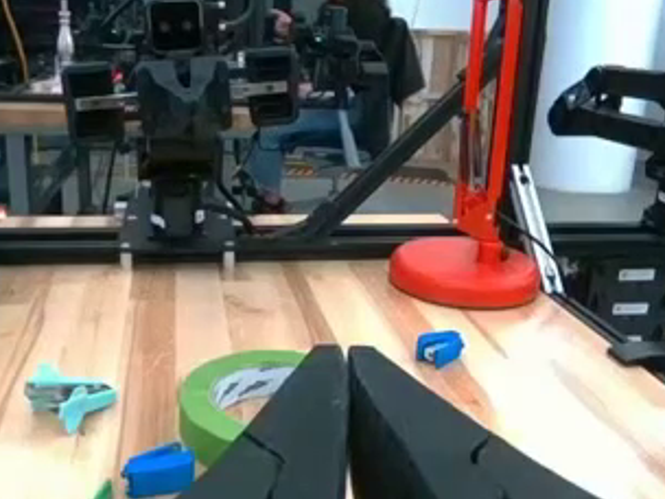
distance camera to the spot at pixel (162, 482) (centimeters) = 37.8
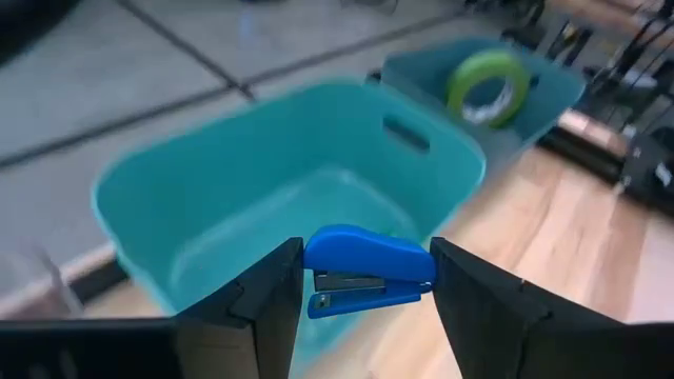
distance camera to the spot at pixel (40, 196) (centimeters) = 132.0
